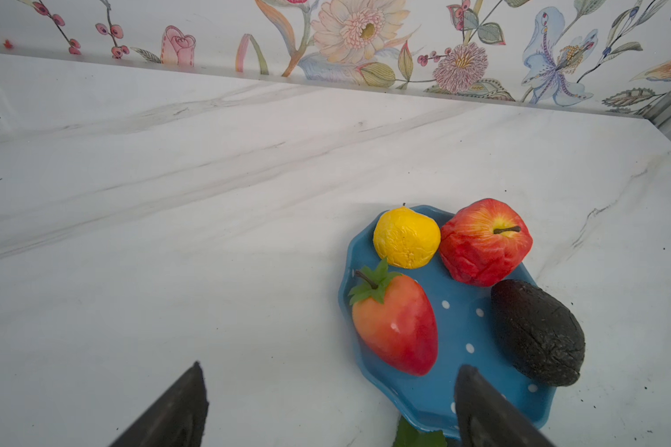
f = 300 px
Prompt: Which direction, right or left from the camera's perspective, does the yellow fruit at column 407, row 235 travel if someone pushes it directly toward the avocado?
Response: right

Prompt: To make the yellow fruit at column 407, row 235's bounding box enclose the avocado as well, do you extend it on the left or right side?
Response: right

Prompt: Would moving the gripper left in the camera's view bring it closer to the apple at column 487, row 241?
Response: no

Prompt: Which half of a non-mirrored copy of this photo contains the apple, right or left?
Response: right

